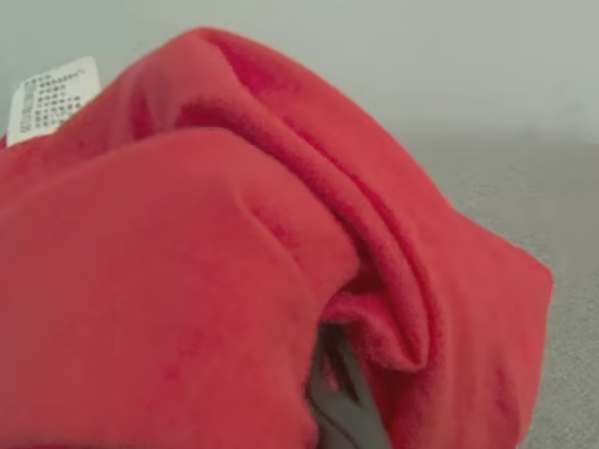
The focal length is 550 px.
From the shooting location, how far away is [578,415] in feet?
0.585

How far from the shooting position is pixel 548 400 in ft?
0.593

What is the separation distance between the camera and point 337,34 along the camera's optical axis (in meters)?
0.424

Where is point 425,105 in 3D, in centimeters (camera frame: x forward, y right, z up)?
(51.4, 11.6, 11.0)

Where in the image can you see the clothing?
(148, 286)

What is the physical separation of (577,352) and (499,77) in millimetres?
384

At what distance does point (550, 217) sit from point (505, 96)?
284 mm

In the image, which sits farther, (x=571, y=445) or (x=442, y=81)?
(x=442, y=81)

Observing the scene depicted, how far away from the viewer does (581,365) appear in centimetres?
19.9

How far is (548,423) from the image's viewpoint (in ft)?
0.566

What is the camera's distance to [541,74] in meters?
0.551

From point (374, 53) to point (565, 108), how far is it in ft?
0.906

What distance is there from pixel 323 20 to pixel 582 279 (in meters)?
0.265

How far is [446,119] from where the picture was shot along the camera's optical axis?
0.537m

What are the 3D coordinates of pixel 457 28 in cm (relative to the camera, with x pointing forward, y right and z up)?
(46.9, 13.2, 16.4)

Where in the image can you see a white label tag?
(51, 100)

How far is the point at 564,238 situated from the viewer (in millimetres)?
280
